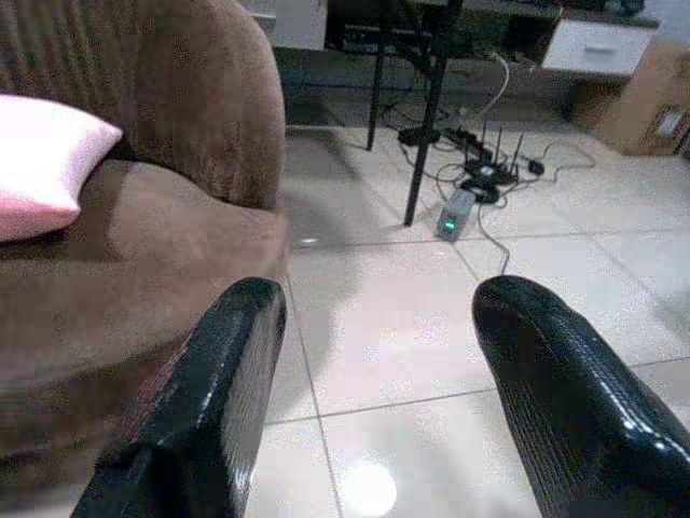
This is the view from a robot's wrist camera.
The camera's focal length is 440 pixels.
### Compute the depth of the spot at pixel [263, 203] in camera coordinates. A rough figure will do. Don't use digits.
Seventy-eight centimetres.

### Estimate depth: the spot at pixel [100, 407]. A rough figure will do. Don't use digits.
Fifty-six centimetres.

### Estimate how far from the lens the spot at pixel [153, 304] is. A rough figure will do. Don't use digits.
Fifty-six centimetres.

